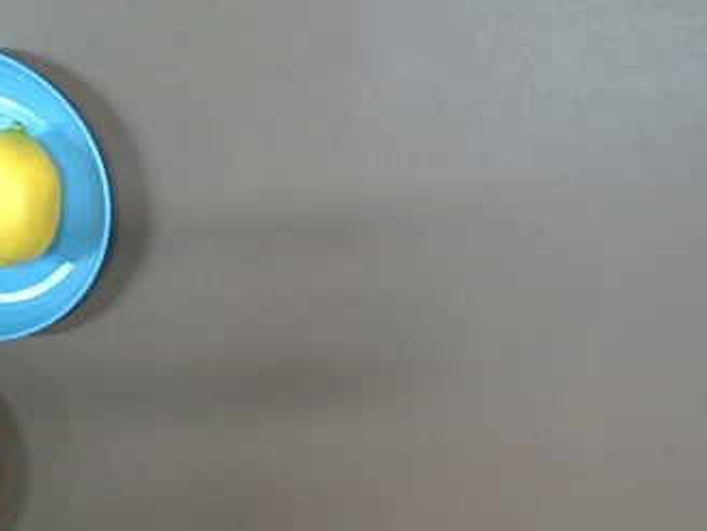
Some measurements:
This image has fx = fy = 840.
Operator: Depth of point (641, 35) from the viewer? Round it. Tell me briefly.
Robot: From where the picture was taken, point (641, 35) is about 21in away.
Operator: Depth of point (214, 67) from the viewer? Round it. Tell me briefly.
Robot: From where the picture was taken, point (214, 67) is about 23in away.
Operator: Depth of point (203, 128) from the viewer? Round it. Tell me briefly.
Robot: From where the picture was taken, point (203, 128) is about 23in away.
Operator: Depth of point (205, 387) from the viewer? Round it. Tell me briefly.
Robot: From where the picture was taken, point (205, 387) is about 25in away.
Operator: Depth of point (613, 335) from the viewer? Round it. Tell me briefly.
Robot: From where the picture was taken, point (613, 335) is about 23in away.
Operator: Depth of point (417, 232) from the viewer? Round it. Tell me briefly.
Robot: From where the picture was taken, point (417, 232) is about 23in away.
